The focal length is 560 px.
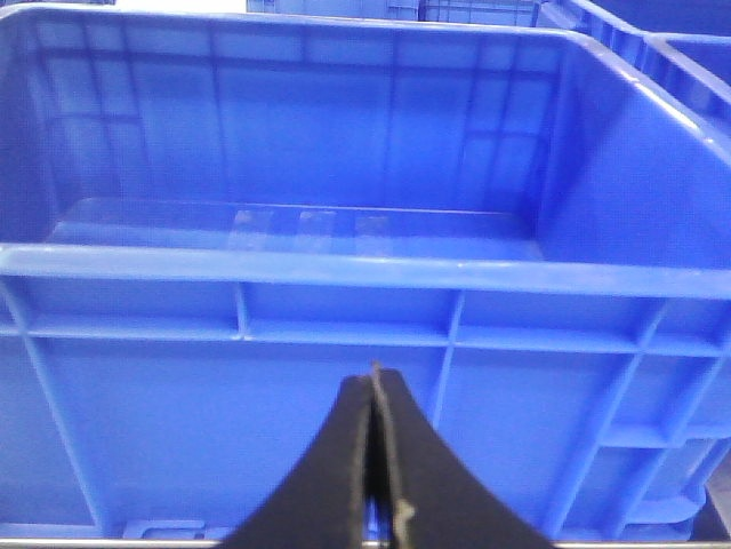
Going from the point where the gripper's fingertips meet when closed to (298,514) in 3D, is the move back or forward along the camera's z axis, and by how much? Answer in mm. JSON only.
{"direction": "back", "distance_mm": 48}

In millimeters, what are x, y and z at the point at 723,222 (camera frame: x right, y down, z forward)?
(163, -18, 256)

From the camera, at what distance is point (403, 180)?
49.9cm

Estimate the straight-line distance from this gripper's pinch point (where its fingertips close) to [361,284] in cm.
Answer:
5.9

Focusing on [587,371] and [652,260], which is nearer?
[587,371]

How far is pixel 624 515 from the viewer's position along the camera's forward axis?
9.77 inches

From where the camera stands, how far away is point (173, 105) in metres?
0.454

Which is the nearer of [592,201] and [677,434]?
[677,434]

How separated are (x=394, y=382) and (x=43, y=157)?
1.430ft

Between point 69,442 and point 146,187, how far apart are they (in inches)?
12.85

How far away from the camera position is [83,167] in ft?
1.585

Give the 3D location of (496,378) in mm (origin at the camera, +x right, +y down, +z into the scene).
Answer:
(48, 42, 203)

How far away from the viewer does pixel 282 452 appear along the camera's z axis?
0.226 meters

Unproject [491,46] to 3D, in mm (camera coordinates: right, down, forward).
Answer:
(100, -165, 435)

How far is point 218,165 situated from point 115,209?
9.7 cm

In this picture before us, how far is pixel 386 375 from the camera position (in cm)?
11.1

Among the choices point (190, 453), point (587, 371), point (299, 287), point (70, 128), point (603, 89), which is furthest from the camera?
point (70, 128)

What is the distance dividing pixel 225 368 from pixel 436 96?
1.076ft

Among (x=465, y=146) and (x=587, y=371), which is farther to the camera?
(x=465, y=146)

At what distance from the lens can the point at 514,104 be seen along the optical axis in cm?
46.2

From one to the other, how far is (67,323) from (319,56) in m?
0.314

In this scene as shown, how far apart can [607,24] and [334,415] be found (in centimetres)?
52.0

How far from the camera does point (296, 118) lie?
46.2 centimetres

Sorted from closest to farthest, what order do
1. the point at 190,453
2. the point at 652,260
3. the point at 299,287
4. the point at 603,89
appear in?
the point at 299,287
the point at 190,453
the point at 652,260
the point at 603,89

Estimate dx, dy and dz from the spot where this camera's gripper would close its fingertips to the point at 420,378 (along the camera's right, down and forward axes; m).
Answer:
(0.018, 0.010, 0.086)

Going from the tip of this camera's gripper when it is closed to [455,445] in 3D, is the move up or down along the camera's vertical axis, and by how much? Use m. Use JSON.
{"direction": "down", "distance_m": 0.041}

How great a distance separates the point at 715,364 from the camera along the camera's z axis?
19.5cm
